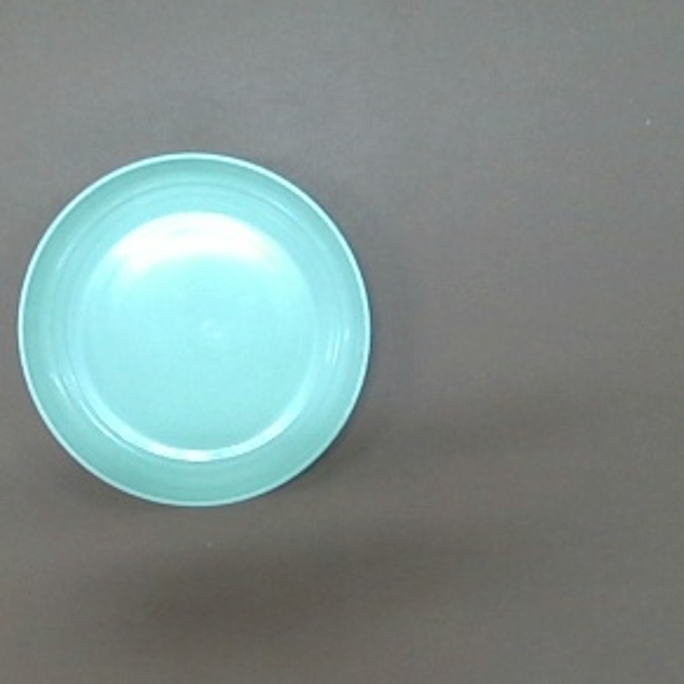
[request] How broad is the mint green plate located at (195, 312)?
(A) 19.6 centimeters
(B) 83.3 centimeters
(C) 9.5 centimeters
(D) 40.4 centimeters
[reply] (A)
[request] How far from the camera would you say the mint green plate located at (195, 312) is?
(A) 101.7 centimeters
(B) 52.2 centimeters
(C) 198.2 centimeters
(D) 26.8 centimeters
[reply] (B)
